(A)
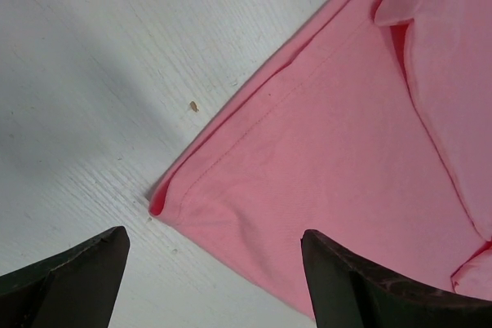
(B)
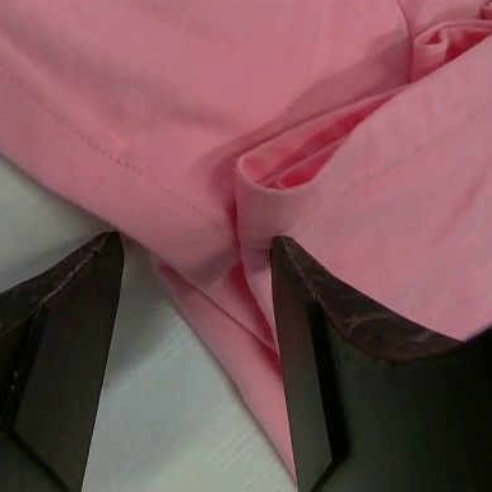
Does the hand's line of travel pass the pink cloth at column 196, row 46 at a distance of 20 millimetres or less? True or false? False.
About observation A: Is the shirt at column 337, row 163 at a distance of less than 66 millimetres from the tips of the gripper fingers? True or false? False.
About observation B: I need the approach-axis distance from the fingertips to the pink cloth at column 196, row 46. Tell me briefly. About 45 millimetres.
